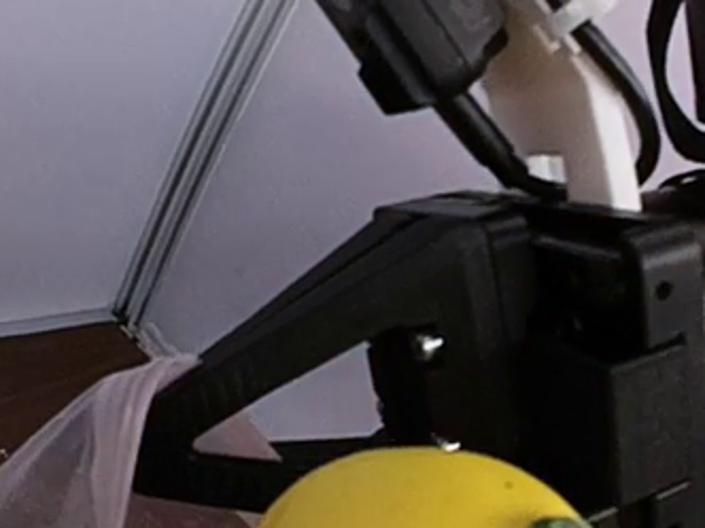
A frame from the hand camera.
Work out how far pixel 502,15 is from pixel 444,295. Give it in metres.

About 0.054 metres apart.

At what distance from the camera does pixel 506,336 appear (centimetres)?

13.3 centimetres.

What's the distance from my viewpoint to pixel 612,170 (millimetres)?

Somewhere near 130 millimetres.

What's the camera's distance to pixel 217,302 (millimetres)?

It's about 744 millimetres away.

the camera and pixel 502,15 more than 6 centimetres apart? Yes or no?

yes

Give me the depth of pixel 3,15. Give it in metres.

Depth: 0.481 metres.

